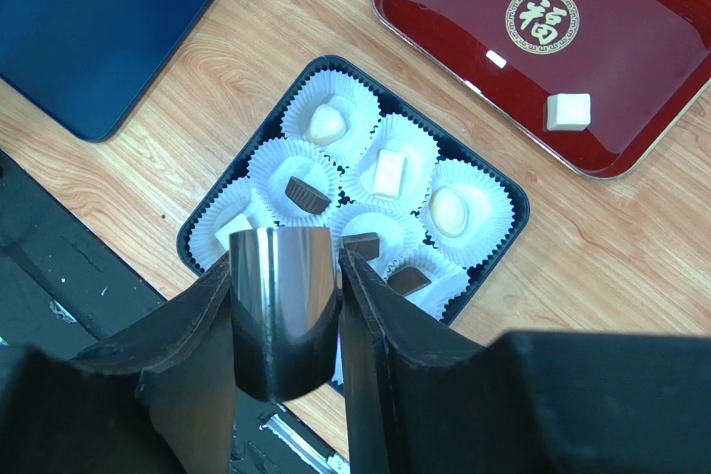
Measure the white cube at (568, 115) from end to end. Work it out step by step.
True span ≈ 2.7 cm
Opposite edges: (568, 94), (568, 131)
Span in pixels = 131 − 94 = 37 px
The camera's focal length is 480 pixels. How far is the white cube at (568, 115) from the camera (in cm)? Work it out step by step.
Depth = focal length × true span ÷ span in pixels = 480 × 2.7 ÷ 37 = 35.0 cm
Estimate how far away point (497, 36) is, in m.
0.37
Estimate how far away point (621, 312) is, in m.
0.35
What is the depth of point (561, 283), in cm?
35.8
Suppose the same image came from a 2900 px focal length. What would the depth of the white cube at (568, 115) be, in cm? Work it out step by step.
Depth = focal length × true span ÷ span in pixels = 2900 × 2.7 ÷ 37 = 211.6 cm
